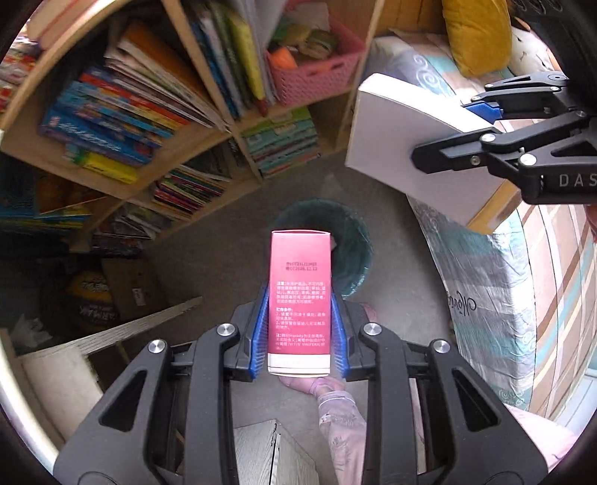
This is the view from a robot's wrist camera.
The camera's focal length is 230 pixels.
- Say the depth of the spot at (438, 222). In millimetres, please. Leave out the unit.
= 541
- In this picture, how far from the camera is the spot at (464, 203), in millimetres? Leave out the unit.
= 129
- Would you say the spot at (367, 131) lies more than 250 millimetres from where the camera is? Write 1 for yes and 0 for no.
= 0
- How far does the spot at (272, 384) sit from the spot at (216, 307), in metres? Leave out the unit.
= 0.357
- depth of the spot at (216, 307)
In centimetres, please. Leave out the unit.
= 74.7
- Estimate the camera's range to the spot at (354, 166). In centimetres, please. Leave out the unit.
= 15.2
